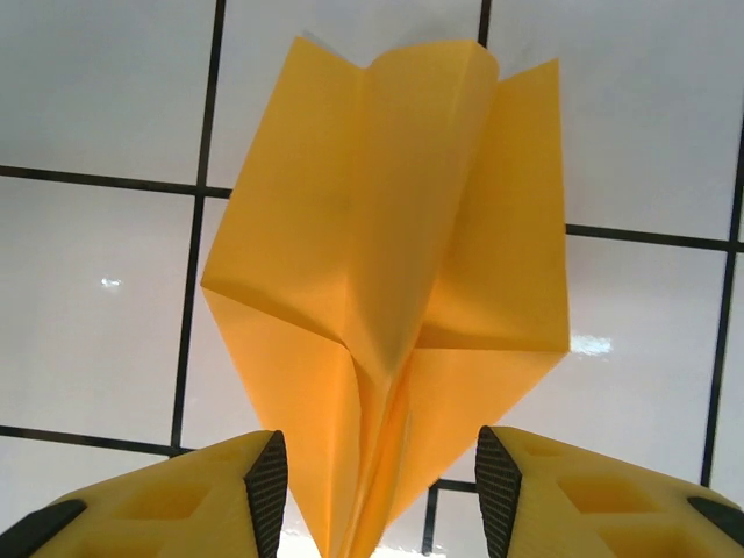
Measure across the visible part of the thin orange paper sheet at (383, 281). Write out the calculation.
Actual size ≈ 16.3 cm
Edge pixels: (375, 61), (393, 519)
Apparent size = √((393 − 375)² + (519 − 61)²) = 458 px
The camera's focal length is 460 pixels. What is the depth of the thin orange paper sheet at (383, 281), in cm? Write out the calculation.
Depth = focal length × actual size / apparent size = 460 × 16.3 / 458 = 16.4 cm
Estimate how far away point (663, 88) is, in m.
0.168
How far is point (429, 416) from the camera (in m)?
0.156
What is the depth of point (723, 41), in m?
0.167
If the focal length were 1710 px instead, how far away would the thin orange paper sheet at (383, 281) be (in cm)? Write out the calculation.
Depth = focal length × actual size / apparent size = 1710 × 16.3 / 458 = 60.9 cm
